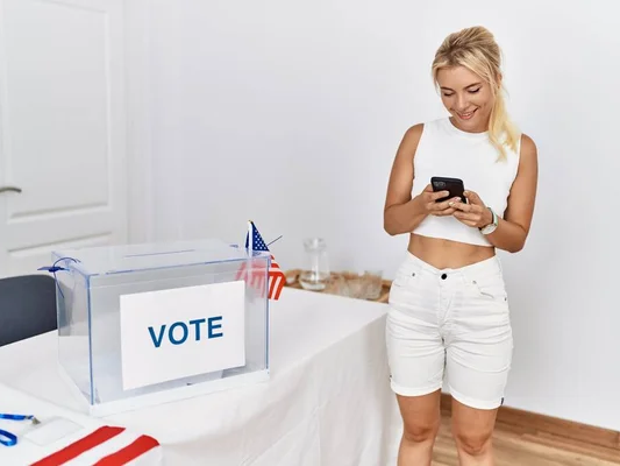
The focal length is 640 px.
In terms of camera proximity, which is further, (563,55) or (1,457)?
(563,55)

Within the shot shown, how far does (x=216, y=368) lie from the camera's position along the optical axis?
117 cm

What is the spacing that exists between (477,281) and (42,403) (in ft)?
3.18

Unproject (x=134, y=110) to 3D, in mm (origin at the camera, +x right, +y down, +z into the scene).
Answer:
(-916, -640, 3316)

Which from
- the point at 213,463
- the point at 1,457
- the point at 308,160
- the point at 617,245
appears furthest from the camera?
the point at 308,160

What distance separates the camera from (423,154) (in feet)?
5.27

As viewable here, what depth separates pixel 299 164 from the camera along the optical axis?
2.95 metres

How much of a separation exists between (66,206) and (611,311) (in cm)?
241

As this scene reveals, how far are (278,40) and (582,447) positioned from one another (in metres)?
2.14

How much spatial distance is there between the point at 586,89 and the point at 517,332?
973mm

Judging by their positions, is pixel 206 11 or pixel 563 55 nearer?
pixel 563 55

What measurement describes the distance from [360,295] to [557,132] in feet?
3.17

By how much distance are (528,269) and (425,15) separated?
110 cm

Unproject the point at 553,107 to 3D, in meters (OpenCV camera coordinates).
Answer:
(0.92, -0.47, 2.41)

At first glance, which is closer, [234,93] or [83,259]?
[83,259]

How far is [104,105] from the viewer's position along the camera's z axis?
3155 millimetres

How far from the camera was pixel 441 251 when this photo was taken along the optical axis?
1557 millimetres

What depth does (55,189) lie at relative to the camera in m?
2.94

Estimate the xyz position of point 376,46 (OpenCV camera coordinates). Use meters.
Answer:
(0.28, -0.79, 2.70)

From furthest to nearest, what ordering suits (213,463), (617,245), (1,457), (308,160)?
(308,160) > (617,245) > (213,463) > (1,457)

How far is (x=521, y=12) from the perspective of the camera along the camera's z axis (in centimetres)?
242

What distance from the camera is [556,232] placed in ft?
8.03

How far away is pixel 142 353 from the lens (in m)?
1.08
